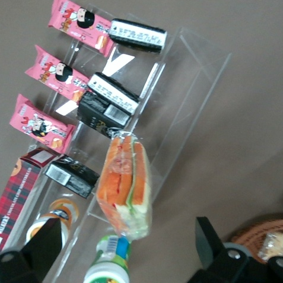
### Would lining up on the green-lidded cup near <108, 264> mean heading right?
No

### Before grasping the sandwich near <125, 194>, should you move the gripper right?
No

### What's the remaining forward stroke to the sandwich near <125, 194>? Give it in m.
~0.070 m

### how far in front of the tool tip is the green-lidded cup near <108, 264>, along the approach
Give it in m.
~0.102 m

